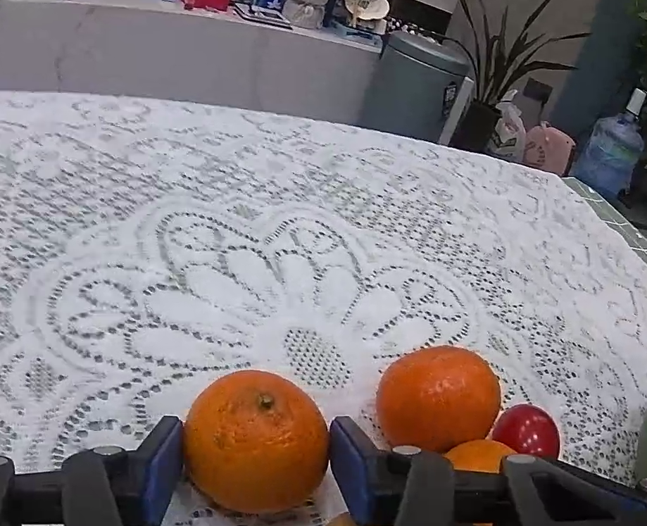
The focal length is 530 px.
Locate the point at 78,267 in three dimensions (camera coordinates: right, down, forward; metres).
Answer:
(-0.110, 0.001, 0.220)

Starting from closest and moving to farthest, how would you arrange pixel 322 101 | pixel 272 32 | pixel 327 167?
pixel 327 167, pixel 272 32, pixel 322 101

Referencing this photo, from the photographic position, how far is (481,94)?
191.6 centimetres

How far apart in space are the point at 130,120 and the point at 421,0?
1.731m

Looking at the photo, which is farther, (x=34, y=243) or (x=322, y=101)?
(x=322, y=101)

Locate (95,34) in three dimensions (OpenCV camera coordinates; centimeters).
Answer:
(-58.4, -62.0, 120.9)

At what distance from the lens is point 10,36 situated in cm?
110.7

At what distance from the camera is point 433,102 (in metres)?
1.451

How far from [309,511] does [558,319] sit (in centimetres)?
23.5

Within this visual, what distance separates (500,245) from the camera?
386 mm

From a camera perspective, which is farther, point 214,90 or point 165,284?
point 214,90

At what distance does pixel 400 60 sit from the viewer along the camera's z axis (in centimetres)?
142.1

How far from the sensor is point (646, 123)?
7.268ft

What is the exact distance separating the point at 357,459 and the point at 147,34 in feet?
4.626

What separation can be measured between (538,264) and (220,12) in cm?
132.1

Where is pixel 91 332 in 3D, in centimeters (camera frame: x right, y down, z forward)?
(-9.1, 2.6, 19.2)

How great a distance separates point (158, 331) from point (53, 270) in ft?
0.191

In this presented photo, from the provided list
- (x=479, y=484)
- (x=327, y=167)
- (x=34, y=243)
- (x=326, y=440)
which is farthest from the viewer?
(x=327, y=167)

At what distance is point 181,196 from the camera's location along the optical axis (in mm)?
296

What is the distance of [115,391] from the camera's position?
6.86 inches

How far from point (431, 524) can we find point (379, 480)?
3.2 cm

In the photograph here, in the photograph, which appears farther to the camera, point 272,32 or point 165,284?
point 272,32

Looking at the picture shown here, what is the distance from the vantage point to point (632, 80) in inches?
89.69
